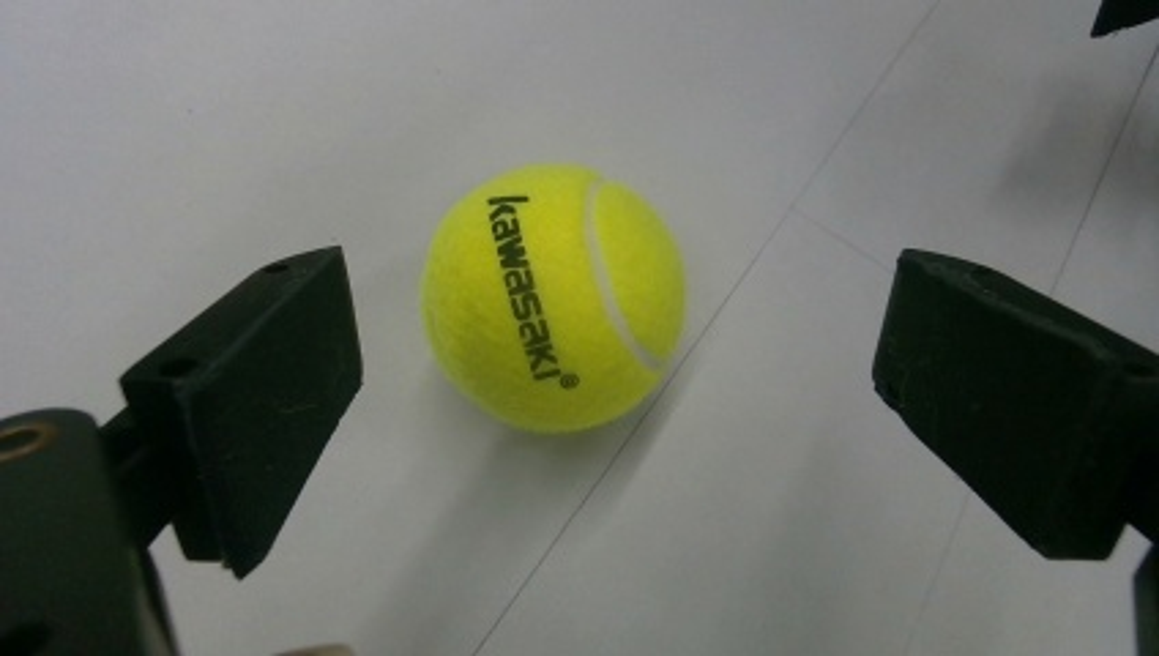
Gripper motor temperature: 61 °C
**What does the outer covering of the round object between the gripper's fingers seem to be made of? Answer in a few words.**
Fuzzy felt

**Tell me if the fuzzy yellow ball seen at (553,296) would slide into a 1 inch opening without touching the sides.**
No

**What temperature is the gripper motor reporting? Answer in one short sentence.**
The gripper motor is at 61 °C.

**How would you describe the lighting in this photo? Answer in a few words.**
Dim, with soft shadows

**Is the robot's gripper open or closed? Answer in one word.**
Open

